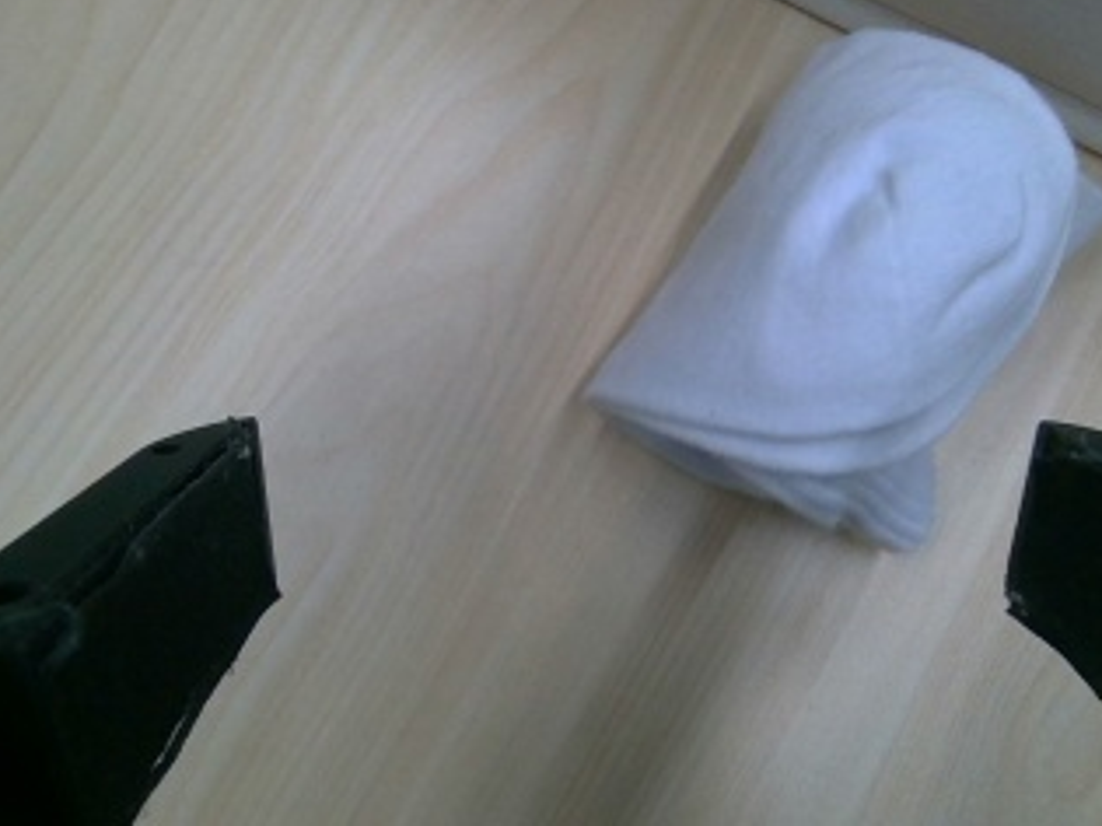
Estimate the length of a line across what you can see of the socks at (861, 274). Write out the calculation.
Real size ≈ 8.7 cm
Opposite edges: (742, 488), (983, 58)
Size in pixels = √((983 − 742)² + (488 − 58)²) = 493 px
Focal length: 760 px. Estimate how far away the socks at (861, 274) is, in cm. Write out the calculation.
Depth = focal length × real size ÷ size in pixels = 760 × 8.7 ÷ 493 = 13.4 cm
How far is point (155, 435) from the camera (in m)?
0.18
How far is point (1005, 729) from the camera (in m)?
0.16
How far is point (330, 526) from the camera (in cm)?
17.1
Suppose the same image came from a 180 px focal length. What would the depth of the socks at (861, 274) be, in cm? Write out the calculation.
Depth = focal length × real size ÷ size in pixels = 180 × 8.7 ÷ 493 = 3.2 cm
